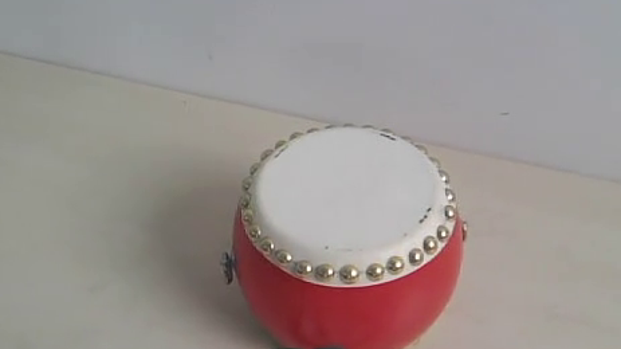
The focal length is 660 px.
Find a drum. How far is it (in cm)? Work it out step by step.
Pixel: (349, 234)
Endpoints: (236, 214), (459, 268)
Size in the image = sqrt((459 - 236)^2 + (268 - 214)^2) = 229 px
Physical size: about 12.9 cm
Depth = focal length * physical size / size in the image = 660 * 12.9 / 229 = 37.2 cm
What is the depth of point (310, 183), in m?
0.37
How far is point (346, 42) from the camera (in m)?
0.50
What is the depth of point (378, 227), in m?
0.35
